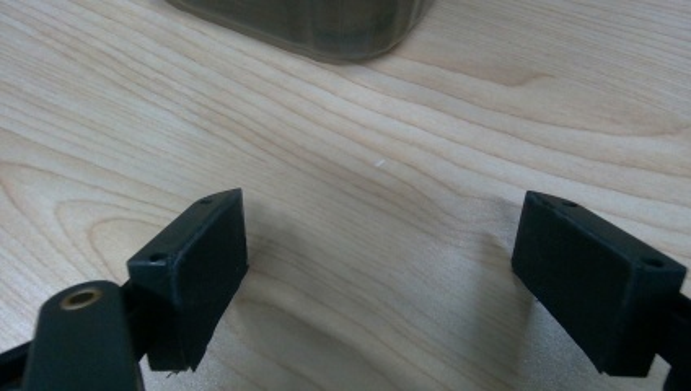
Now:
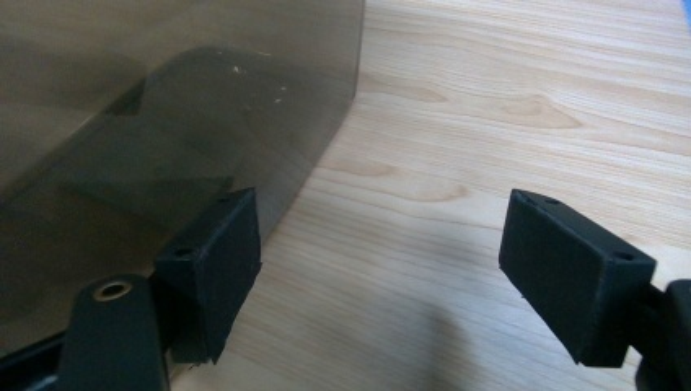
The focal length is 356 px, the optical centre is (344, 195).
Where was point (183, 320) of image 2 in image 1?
on the gripper
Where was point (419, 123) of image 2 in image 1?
out of view
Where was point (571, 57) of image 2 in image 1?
out of view
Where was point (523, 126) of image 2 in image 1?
out of view
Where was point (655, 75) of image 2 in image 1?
out of view
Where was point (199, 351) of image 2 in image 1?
on the gripper
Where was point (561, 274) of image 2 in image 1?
on the gripper
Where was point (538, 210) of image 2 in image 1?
on the gripper
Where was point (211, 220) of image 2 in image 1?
on the gripper
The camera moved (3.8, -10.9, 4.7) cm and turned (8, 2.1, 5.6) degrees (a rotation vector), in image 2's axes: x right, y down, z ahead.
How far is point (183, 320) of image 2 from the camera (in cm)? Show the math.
Match in image 1: it moves with the camera, so can't triangulate
Depth by eye ~ 6.8 cm
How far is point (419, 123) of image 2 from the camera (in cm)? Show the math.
Match in image 1: out of view, so can't triangulate
Depth by eye ~ 18.0 cm
